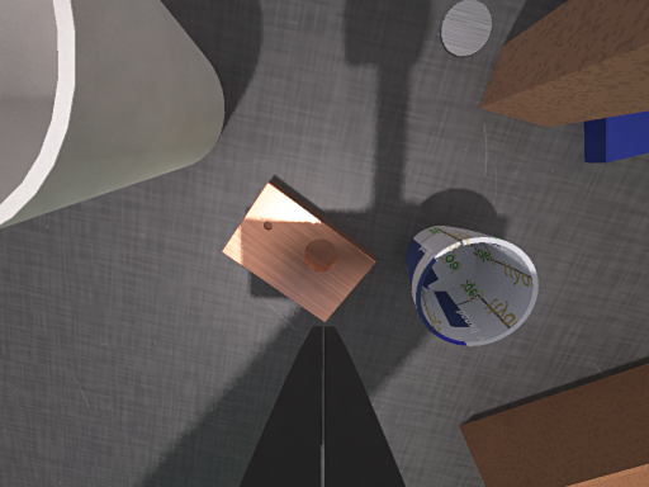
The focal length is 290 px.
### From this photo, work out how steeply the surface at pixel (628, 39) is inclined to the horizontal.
90°

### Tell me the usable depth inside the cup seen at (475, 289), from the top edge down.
3.9 cm

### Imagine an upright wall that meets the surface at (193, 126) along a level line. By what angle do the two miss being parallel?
8°

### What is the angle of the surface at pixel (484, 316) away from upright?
6°

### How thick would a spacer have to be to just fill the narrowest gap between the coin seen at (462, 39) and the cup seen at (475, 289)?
7.8 cm

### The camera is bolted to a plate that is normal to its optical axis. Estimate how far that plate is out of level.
16°

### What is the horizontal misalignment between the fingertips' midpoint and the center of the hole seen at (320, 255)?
1.6 cm

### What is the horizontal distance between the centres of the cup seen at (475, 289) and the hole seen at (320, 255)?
6.4 cm

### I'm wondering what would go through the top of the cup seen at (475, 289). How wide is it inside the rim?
4.3 cm

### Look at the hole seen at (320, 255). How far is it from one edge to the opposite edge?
1.8 cm

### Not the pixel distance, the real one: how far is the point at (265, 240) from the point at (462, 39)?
13.1 cm

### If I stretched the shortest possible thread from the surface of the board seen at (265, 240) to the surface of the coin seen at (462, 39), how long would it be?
9.7 cm

